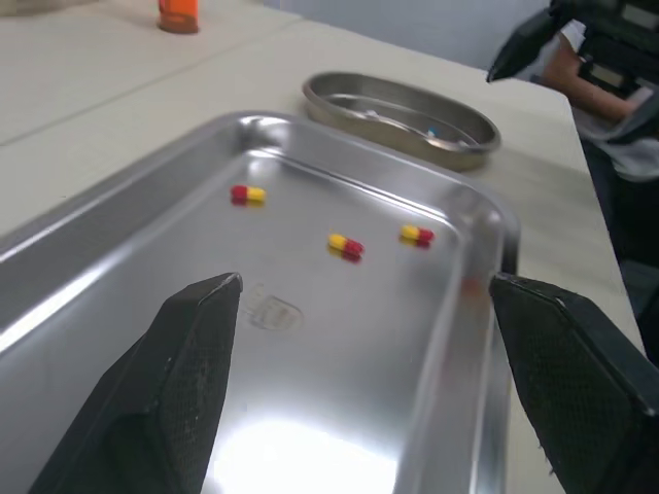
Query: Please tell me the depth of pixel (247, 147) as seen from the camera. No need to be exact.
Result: Roughly 11 in.
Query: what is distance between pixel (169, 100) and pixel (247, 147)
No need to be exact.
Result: Roughly 4 in.
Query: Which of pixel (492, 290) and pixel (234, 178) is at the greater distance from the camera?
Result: Pixel (234, 178).
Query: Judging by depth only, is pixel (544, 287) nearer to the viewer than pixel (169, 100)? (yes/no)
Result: Yes.
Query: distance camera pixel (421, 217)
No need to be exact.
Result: Roughly 11 in.
